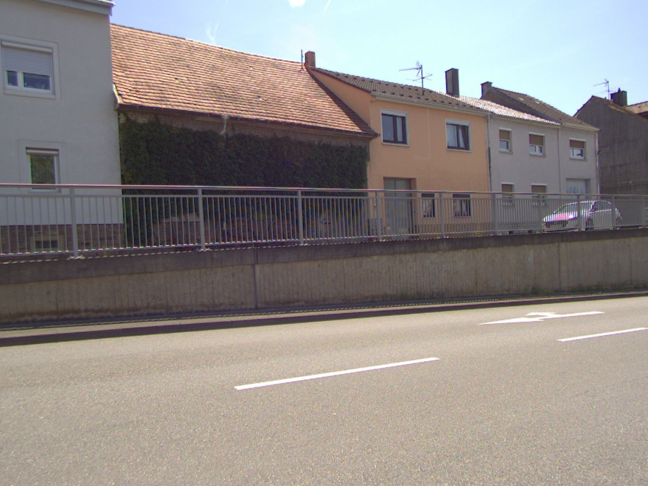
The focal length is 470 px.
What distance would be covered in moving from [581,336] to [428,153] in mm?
16606

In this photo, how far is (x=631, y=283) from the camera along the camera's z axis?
2023 cm

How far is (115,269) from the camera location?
838 centimetres

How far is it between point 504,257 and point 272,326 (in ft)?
32.8

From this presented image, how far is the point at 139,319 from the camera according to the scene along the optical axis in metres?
8.08

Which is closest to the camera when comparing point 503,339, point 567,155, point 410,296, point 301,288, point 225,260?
point 503,339

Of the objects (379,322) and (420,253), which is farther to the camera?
(420,253)

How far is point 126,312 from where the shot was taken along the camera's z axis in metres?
8.59

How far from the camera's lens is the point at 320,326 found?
8.63m

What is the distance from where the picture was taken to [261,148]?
1774 cm

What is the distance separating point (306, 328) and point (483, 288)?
8151mm

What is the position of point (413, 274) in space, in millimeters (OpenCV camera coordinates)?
(2413, 825, 13206)

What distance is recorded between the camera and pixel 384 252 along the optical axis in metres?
12.5

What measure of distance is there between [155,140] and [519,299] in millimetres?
12179

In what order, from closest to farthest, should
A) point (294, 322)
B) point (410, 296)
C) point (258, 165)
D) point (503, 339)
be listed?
1. point (503, 339)
2. point (294, 322)
3. point (410, 296)
4. point (258, 165)

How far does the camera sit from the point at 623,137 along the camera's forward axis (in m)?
43.3

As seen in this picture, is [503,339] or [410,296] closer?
[503,339]

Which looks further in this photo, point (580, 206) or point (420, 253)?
point (580, 206)

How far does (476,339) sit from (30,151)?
43.0 ft

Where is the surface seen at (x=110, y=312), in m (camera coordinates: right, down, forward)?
(-4.01, 1.25, 8.38)

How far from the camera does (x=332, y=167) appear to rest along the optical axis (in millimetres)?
19837

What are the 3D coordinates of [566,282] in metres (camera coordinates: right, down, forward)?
(8.55, 1.35, 17.63)

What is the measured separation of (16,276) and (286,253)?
5.38 m
